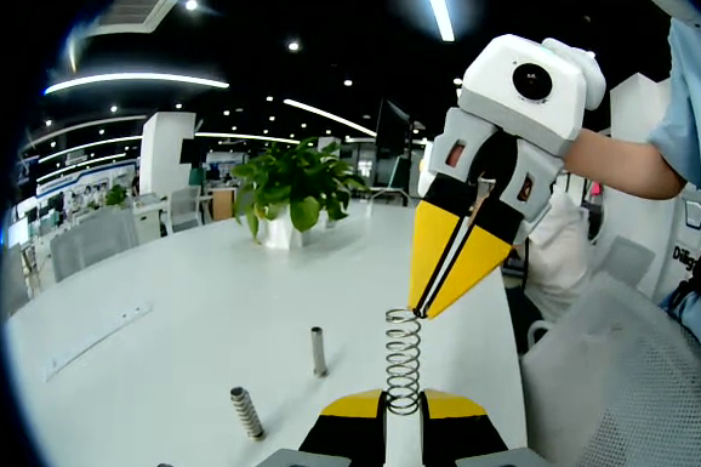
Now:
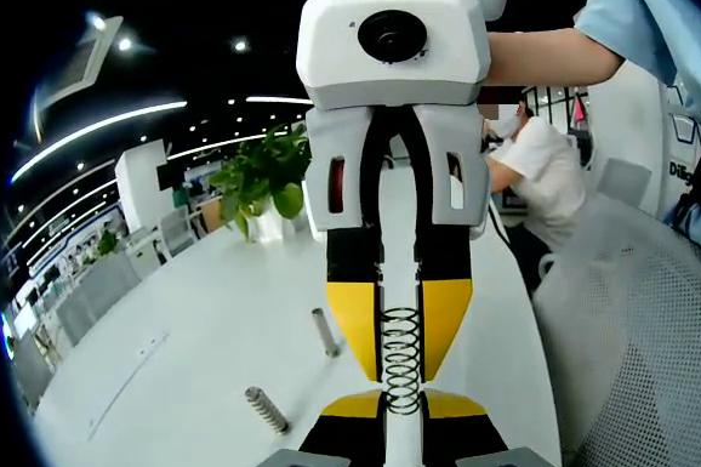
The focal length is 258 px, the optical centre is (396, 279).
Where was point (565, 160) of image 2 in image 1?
[574, 232]
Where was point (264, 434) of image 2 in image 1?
[238, 437]
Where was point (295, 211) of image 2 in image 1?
[307, 225]
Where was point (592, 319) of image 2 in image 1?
[576, 387]
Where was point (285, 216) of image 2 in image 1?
[297, 228]
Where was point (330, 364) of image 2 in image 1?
[316, 384]
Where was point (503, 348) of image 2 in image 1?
[487, 402]
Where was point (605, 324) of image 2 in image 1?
[588, 393]
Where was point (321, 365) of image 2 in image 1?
[306, 384]
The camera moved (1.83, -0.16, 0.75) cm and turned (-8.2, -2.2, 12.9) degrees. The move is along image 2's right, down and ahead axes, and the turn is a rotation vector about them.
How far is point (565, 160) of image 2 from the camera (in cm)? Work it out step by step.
In image 1: (574, 232)
Lens distortion: too large to triangulate
Estimated depth ≈ 67.2 cm
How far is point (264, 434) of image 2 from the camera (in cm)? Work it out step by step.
In image 1: (238, 437)
Lens distortion: too large to triangulate
Estimated depth ≈ 17.8 cm
